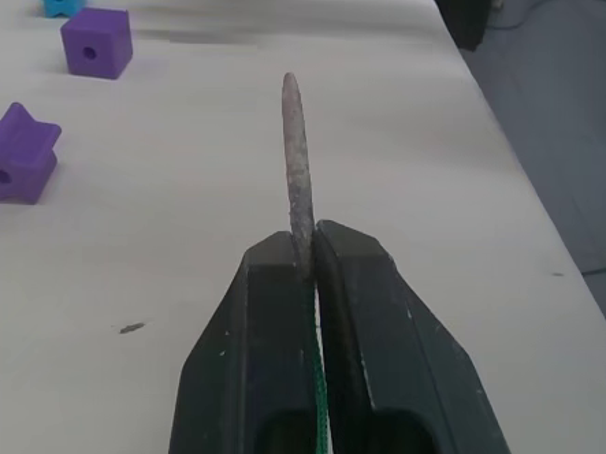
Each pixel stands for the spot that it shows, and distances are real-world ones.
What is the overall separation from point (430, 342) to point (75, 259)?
6.52 inches

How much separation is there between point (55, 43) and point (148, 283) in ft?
0.68

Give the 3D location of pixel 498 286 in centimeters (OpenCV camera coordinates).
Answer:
(7.3, 2.2, 21.1)

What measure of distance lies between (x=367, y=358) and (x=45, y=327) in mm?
147

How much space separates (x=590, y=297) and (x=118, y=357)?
0.17 metres

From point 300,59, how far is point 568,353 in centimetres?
21.8

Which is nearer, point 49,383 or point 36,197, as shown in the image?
point 49,383

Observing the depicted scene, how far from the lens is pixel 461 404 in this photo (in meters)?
0.06

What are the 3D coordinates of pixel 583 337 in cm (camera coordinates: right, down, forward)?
(9.8, 3.8, 19.9)

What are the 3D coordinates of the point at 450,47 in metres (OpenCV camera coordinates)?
(0.097, -0.119, 0.357)

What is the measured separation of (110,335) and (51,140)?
9.4 cm

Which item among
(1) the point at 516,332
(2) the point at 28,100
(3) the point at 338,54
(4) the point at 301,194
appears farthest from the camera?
(3) the point at 338,54

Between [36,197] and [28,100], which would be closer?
[36,197]

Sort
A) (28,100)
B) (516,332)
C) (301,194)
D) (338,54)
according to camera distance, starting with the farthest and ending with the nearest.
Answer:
1. (338,54)
2. (28,100)
3. (516,332)
4. (301,194)

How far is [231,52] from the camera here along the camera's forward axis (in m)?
0.33

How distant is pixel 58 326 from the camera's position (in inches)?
6.98

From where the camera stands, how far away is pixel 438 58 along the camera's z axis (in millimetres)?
344

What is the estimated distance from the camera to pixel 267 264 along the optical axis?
0.08 m

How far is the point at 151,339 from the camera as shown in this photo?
178 mm

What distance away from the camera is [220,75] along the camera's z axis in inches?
12.06

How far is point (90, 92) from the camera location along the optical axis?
0.28 meters

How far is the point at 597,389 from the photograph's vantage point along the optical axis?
0.601 feet

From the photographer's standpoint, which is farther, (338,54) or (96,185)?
(338,54)
